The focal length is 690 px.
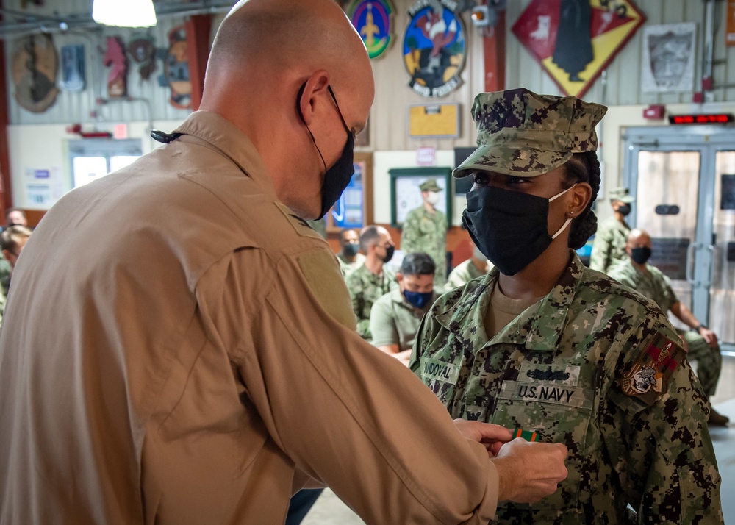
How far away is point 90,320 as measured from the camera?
948 millimetres

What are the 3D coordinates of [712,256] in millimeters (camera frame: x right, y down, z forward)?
(3712, -67, 7395)

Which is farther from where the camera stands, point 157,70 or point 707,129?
point 157,70

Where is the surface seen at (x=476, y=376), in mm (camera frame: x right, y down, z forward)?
(272, 283, 1711)

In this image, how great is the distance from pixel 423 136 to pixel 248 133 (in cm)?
788

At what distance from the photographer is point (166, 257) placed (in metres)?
0.94

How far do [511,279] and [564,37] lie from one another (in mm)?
6770

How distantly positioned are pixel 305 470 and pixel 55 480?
1.17 ft

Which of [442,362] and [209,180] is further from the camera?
[442,362]

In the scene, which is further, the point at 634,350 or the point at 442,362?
the point at 442,362

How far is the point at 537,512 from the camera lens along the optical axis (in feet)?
5.11

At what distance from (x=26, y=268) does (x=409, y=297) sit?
11.6ft

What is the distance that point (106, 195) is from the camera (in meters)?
1.01

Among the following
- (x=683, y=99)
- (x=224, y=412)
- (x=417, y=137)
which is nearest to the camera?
(x=224, y=412)

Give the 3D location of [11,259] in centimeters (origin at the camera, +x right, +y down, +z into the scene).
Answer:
(-313, -2, 605)

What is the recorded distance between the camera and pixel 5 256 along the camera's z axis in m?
6.08

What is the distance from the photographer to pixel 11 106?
480 inches

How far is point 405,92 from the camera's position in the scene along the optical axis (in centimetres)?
890

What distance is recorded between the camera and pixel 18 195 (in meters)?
12.2

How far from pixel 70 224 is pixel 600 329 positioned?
45.2 inches

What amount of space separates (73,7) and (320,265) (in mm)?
12177

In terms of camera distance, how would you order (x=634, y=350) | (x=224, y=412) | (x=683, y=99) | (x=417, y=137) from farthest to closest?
1. (x=417, y=137)
2. (x=683, y=99)
3. (x=634, y=350)
4. (x=224, y=412)

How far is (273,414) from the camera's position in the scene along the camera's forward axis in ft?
3.26
